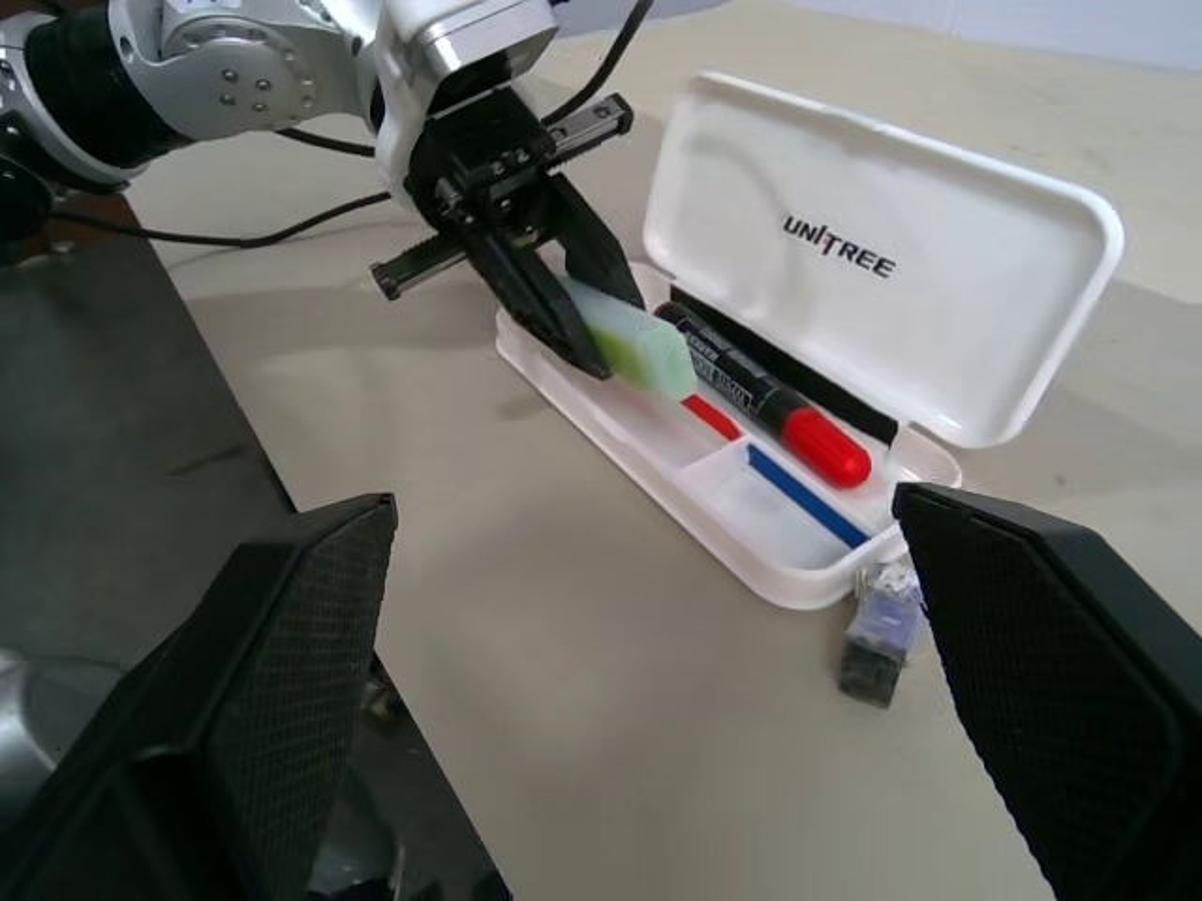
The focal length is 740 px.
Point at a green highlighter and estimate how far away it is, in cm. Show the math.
Pixel: (630, 342)
Endpoints: (609, 368), (638, 309)
Apparent size = √((638 − 609)² + (368 − 309)²) = 66 px
Real size ≈ 2.2 cm
Distance from the camera = focal length × real size ÷ apparent size = 740 × 2.2 ÷ 66 = 24.7 cm
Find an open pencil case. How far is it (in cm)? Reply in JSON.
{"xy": [883, 263], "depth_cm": 26.2}
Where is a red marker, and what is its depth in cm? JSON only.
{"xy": [761, 402], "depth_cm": 27.6}
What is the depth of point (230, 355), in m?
0.348
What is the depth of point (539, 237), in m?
0.278
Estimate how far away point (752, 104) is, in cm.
29.1
